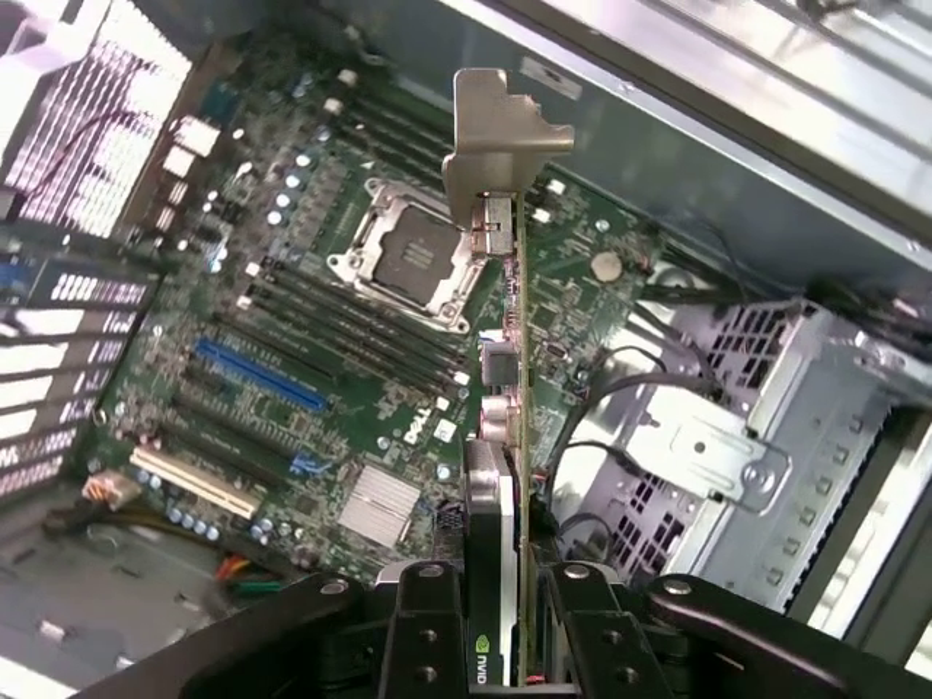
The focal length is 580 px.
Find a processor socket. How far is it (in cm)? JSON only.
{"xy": [409, 261], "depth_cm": 37.5}
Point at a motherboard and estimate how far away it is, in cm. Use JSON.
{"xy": [289, 408], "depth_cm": 38.0}
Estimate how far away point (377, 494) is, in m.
0.38
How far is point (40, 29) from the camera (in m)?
0.23
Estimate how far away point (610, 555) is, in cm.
38.2
